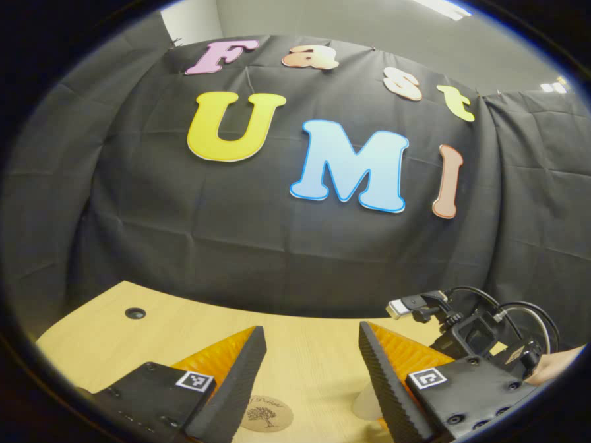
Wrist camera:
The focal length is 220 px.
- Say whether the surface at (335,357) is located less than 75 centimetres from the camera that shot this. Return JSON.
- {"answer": true}
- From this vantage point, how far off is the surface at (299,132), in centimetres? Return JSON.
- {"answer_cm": 71.8}
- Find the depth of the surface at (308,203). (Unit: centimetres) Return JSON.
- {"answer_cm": 71.6}
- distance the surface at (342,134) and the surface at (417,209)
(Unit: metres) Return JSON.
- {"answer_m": 0.436}
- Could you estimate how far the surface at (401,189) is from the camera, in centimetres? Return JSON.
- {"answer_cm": 72.1}
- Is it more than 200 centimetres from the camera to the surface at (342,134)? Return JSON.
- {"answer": false}
